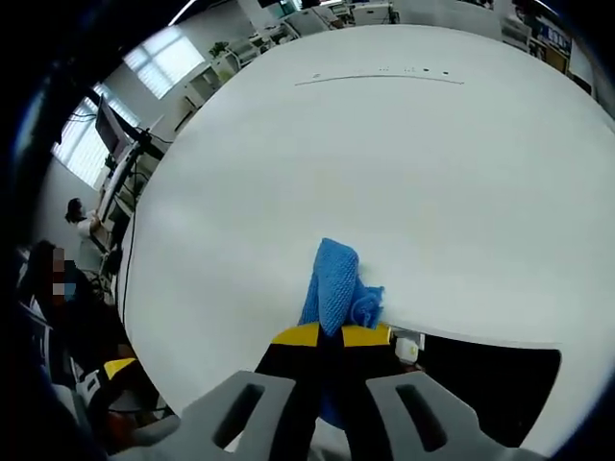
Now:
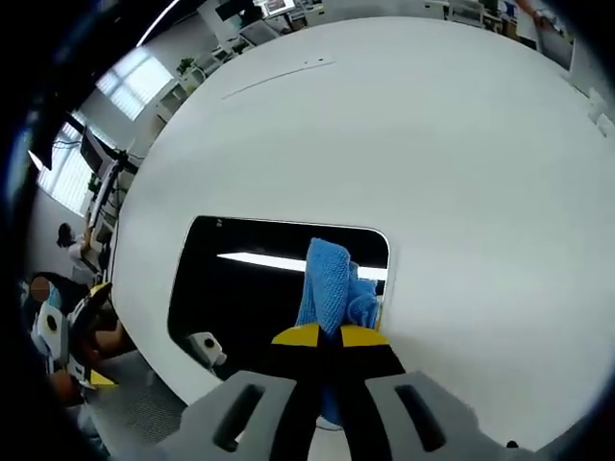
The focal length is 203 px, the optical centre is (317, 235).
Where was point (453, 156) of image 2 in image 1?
[585, 271]
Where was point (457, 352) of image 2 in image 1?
out of view
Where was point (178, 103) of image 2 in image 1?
[209, 87]
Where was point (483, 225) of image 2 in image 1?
out of view
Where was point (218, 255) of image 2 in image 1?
hidden
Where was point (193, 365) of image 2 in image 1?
out of view
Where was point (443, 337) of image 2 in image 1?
out of view
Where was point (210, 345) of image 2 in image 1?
out of view
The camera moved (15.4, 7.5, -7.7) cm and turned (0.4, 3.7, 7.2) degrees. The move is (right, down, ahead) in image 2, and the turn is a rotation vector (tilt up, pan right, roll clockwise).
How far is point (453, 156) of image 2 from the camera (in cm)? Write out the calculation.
Same point in image 1: (585, 271)
Lens distortion: too large to triangulate
Estimated depth: about 14.3 cm
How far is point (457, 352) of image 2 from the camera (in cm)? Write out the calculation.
Same point in image 1: out of view, so can't triangulate
Estimated depth: about 9.5 cm
